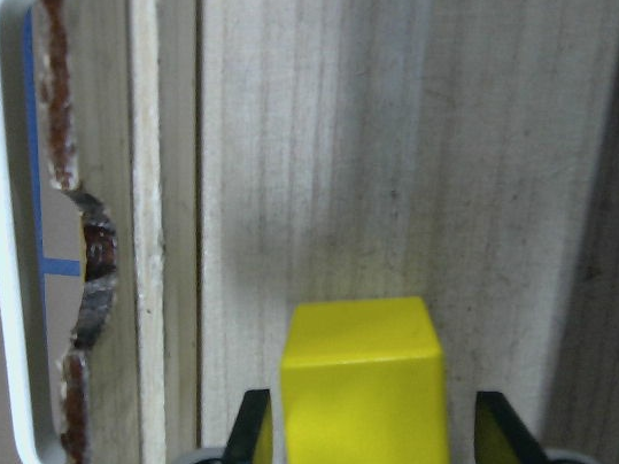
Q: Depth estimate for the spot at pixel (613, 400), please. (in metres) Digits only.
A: 0.206
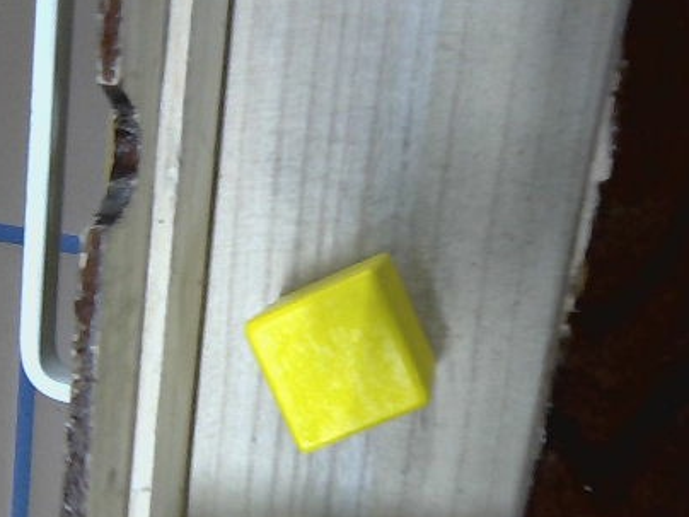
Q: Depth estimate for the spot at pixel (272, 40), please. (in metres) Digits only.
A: 0.297
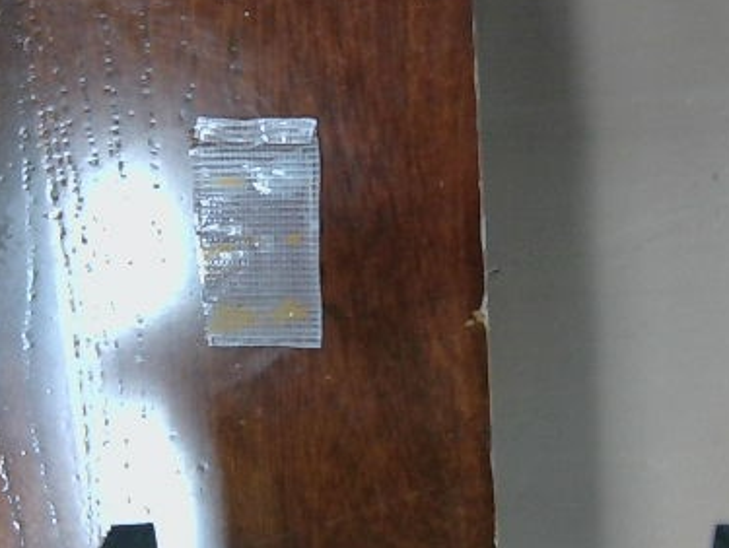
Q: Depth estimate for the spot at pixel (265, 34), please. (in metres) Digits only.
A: 0.219
